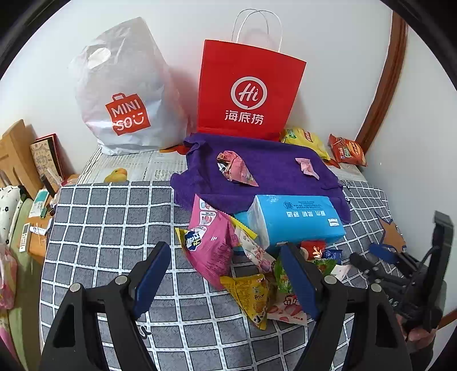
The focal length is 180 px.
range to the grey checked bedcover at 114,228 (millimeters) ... 248
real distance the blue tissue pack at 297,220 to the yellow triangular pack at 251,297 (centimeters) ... 13.1
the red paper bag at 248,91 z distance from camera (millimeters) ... 346
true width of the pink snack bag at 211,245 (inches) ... 2.7
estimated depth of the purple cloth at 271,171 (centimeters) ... 40.5
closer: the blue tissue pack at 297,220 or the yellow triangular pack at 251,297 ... yellow triangular pack
